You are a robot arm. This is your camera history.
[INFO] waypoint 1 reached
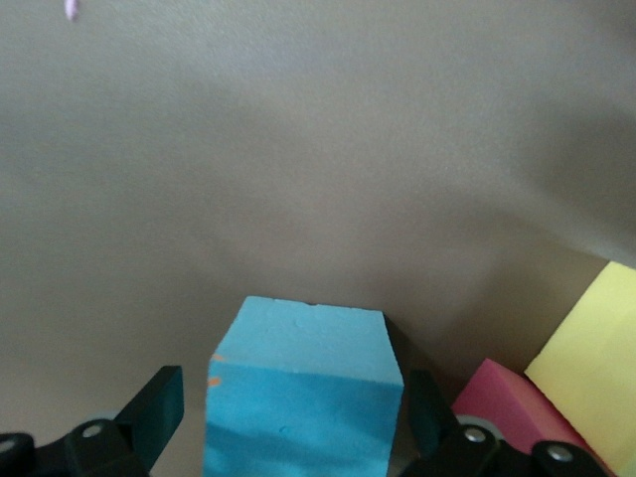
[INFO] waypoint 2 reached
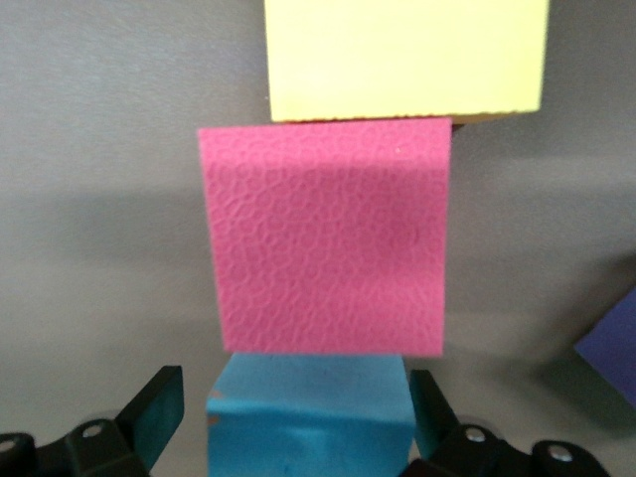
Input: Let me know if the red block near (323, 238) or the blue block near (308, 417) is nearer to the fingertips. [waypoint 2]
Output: It's the blue block that's closer.
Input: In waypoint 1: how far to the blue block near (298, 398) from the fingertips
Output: It measures 4.5cm.
